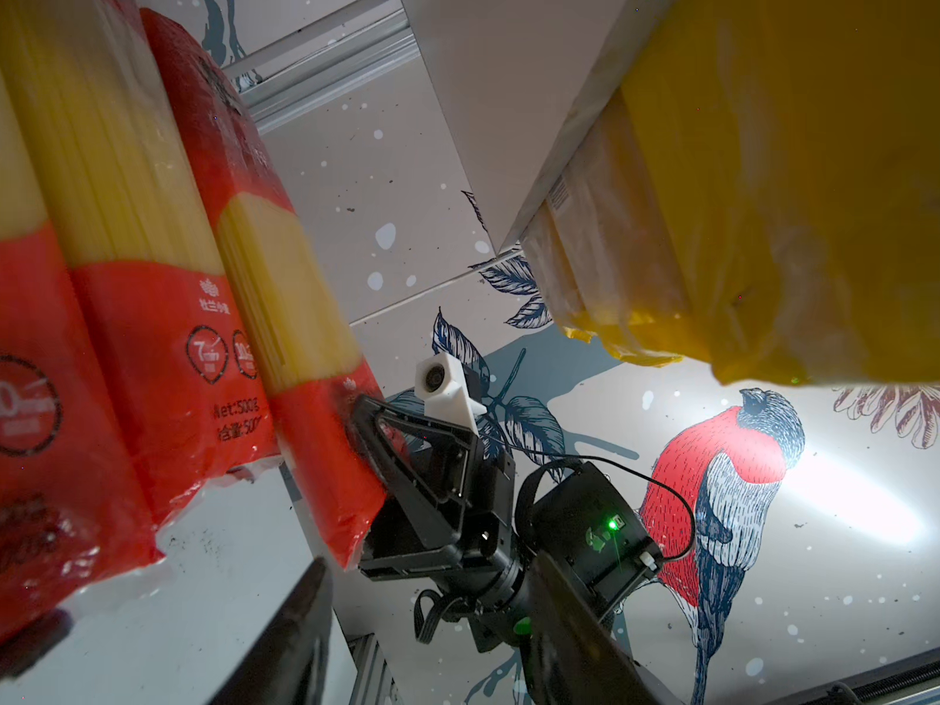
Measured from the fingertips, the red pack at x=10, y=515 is 8.4 cm away.
